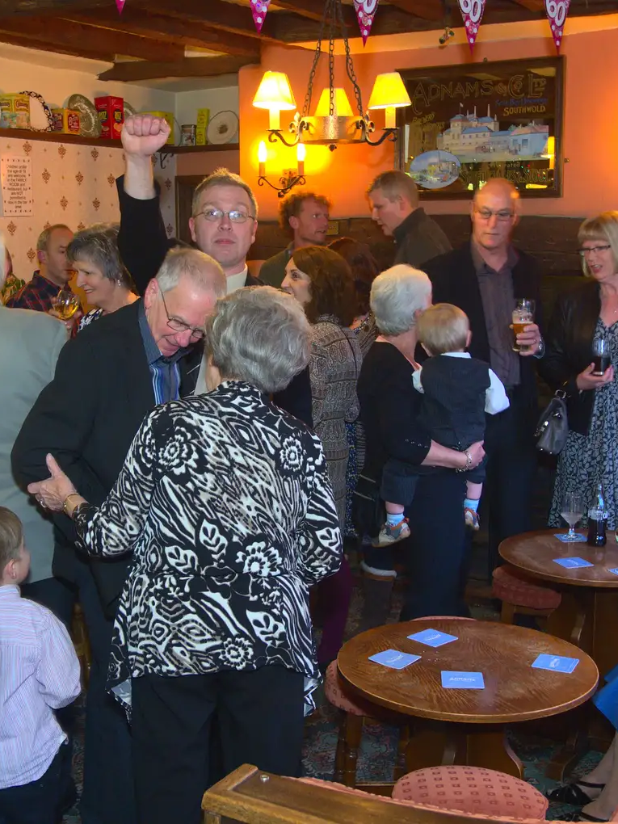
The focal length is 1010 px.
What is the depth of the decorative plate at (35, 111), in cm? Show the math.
Edge pixels: (34, 91), (41, 131)
Real size: about 31.8 cm
Size in the image = sqrt((41 - 34)^2 + (131 - 91)^2) = 41 px
Depth = focal length * real size / size in the image = 1010 * 31.8 / 41 = 783.4 cm
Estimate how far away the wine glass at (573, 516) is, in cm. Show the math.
Edge pixels: (574, 491), (572, 542)
Real size: about 20.8 cm
Size in the image = sqrt((574 - 572)^2 + (542 - 491)^2) = 51 px
Depth = focal length * real size / size in the image = 1010 * 20.8 / 51 = 411.9 cm
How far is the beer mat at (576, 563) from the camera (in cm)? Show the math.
Edge pixels: (554, 562), (591, 562)
Real size: about 13.3 cm
Size in the image = 591 - 554 = 37 px
Depth = focal length * real size / size in the image = 1010 * 13.3 / 37 = 363.1 cm
